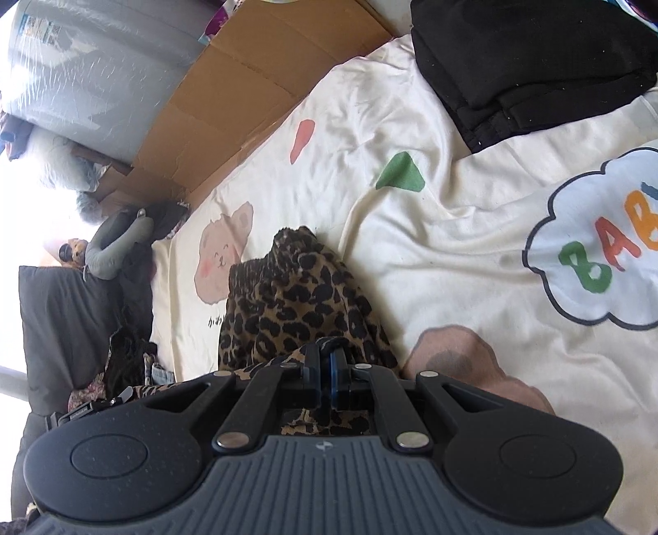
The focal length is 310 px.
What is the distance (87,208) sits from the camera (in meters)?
0.776

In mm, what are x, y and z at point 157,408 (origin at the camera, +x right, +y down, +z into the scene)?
(-45, 34, 67)

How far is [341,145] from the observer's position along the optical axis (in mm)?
366

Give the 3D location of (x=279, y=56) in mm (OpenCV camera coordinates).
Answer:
(-81, -385, 418)

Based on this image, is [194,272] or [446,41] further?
[194,272]

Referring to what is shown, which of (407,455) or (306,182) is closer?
(407,455)

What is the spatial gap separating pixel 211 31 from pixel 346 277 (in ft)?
1.685

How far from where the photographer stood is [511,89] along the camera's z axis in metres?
0.180

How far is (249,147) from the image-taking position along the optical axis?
0.635 meters

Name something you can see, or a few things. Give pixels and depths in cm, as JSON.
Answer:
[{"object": "leopard garment", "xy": [296, 305], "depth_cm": 30.5}]

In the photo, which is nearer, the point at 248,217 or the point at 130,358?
the point at 248,217

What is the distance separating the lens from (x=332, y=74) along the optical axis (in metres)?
0.388

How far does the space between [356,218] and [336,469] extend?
0.919ft

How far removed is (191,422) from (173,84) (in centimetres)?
72.1

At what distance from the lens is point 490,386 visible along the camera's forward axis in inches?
7.18

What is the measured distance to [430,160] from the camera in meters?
0.252

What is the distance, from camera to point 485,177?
0.221 metres

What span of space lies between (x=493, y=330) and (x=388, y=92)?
0.306 meters
